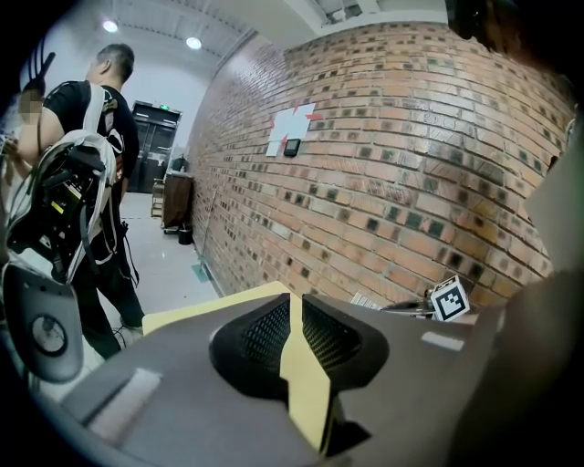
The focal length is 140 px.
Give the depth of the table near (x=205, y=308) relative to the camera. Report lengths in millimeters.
396
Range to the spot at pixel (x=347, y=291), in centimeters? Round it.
49
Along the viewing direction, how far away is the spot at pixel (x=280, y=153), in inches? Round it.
28
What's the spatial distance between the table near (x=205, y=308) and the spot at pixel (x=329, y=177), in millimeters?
684
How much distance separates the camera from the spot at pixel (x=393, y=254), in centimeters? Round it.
39
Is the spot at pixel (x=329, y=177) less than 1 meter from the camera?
Yes.
